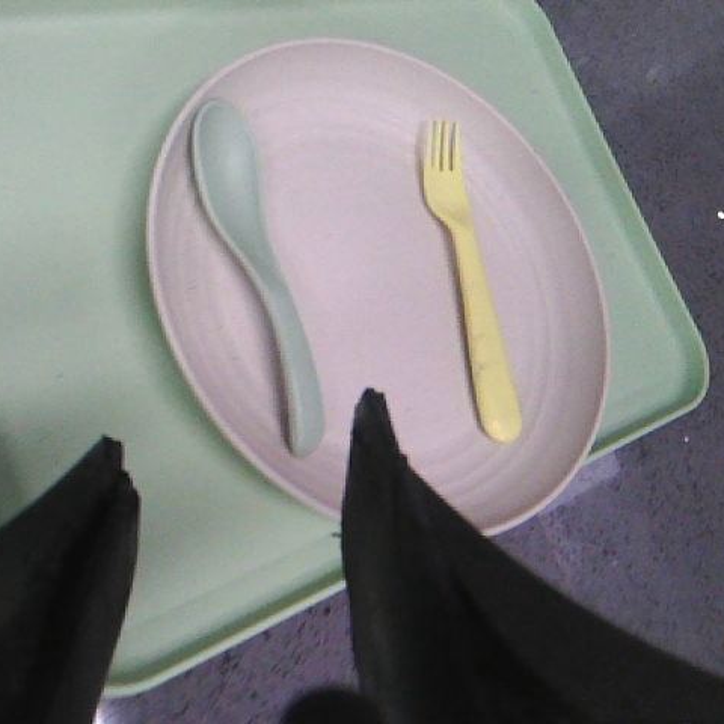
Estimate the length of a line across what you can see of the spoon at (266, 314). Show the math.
Actual size ≈ 14.6 cm
Edge pixels: (209, 101), (304, 456)
Size in pixels = √((304 − 209)² + (456 − 101)²) = 367 px
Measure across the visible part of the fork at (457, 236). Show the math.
Actual size ≈ 16.2 cm
Edge pixels: (433, 123), (502, 441)
Size in pixels = √((502 − 433)² + (441 − 123)²) = 325 px
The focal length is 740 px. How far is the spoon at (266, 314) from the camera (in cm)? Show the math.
Distance = focal length × actual size ÷ size in pixels = 740 × 14.6 ÷ 367 = 29.4 cm
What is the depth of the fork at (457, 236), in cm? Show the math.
Distance = focal length × actual size ÷ size in pixels = 740 × 16.2 ÷ 325 = 36.9 cm
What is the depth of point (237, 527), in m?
0.278
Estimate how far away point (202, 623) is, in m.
0.263
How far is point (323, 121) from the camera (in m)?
0.350
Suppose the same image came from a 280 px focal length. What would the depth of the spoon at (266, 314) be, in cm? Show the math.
Distance = focal length × actual size ÷ size in pixels = 280 × 14.6 ÷ 367 = 11.1 cm
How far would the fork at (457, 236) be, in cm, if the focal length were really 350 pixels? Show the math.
Distance = focal length × actual size ÷ size in pixels = 350 × 16.2 ÷ 325 = 17.4 cm
